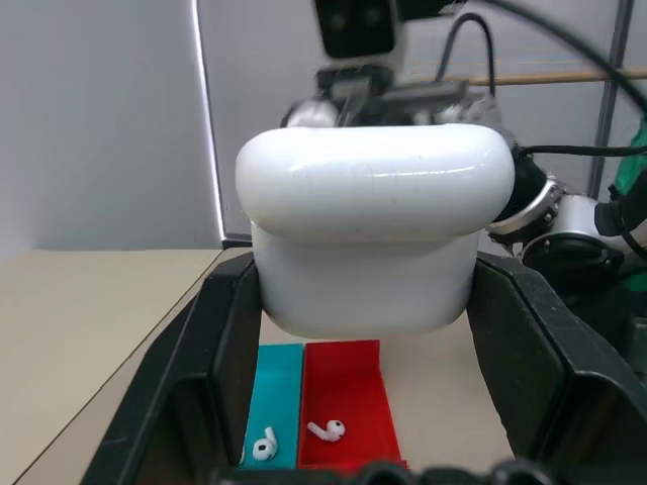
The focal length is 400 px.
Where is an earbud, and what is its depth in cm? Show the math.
Location: (336, 428)
Opposite edges: (310, 430), (345, 430)
Span in the image = 345 - 310 = 35 px
Real span ≈ 2.5 cm
Depth = focal length × real span / span in the image = 400 × 2.5 / 35 = 28.6 cm
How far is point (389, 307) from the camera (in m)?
0.089
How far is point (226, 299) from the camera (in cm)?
7.6
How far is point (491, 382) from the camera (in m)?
0.083
